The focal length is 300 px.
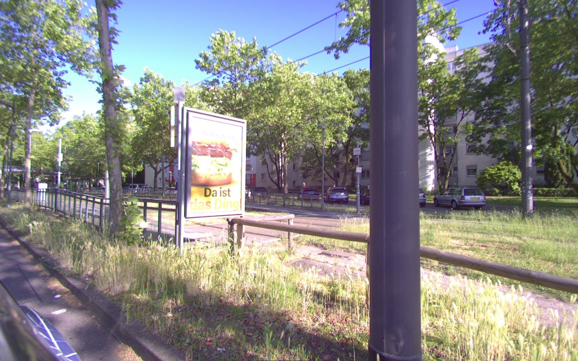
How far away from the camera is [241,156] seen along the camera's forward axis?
6235 millimetres

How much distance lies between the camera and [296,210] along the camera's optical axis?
56.1ft

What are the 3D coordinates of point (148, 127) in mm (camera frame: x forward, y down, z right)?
(34627, -5826, -15634)

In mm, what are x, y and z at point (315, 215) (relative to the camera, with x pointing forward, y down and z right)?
(14830, 1714, 1527)

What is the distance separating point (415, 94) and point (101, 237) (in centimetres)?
735

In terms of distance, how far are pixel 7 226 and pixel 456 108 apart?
38256mm

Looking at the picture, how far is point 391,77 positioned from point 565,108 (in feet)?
79.2

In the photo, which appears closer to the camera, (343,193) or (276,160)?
(343,193)

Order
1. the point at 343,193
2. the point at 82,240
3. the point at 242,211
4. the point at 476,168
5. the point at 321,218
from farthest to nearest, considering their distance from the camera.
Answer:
the point at 476,168 → the point at 343,193 → the point at 321,218 → the point at 82,240 → the point at 242,211

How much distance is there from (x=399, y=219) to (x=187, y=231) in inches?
332

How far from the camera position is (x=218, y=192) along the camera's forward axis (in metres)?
5.79

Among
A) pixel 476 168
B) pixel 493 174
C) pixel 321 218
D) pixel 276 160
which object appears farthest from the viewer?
pixel 276 160

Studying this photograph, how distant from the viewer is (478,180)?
34.4 meters

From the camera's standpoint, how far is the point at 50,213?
12.1 meters

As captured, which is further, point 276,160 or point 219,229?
point 276,160

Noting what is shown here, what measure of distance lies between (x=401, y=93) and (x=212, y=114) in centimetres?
442

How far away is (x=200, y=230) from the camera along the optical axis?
9415 mm

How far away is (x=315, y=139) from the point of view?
33903mm

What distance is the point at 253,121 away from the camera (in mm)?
26804

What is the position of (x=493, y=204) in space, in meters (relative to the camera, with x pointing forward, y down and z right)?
(22.89, 1.86, 15.91)

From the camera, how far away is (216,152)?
578 centimetres

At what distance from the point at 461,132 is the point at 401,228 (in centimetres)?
2810

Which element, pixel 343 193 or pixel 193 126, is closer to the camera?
pixel 193 126
